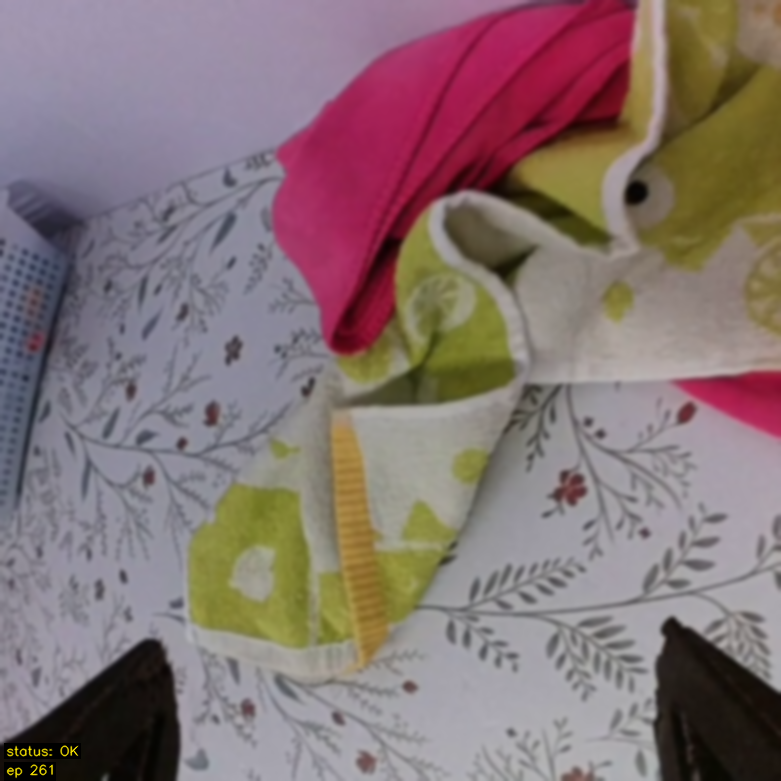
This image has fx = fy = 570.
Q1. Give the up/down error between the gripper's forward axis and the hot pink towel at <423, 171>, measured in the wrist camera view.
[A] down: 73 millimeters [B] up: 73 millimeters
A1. B

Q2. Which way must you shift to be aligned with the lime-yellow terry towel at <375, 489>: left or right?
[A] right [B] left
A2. B

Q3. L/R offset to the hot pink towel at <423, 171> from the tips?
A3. right: 4 millimeters

